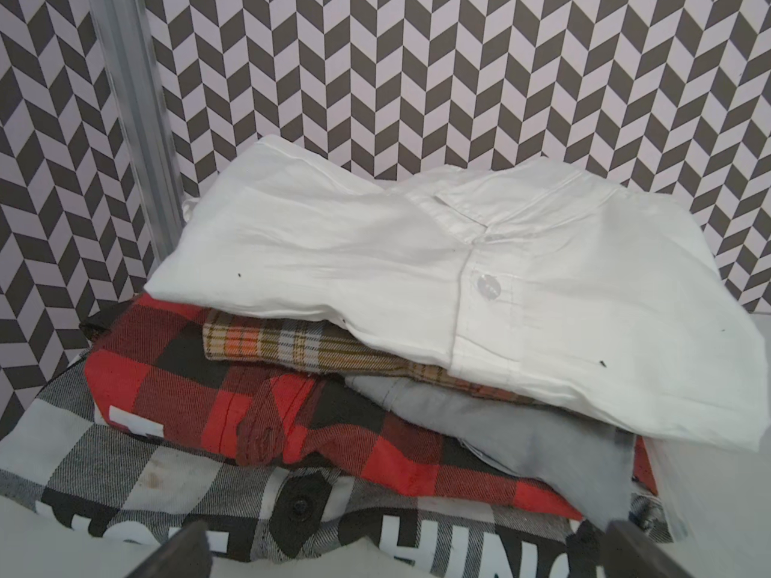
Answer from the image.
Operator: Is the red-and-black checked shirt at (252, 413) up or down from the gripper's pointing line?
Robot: down
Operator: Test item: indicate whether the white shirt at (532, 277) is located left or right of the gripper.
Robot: right
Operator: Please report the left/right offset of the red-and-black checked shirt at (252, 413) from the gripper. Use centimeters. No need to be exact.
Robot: left: 5 cm
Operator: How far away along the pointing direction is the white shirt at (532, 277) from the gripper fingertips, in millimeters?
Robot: 111 mm
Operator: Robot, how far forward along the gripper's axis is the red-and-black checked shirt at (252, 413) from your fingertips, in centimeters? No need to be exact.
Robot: 9 cm
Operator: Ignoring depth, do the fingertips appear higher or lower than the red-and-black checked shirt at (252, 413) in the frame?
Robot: lower
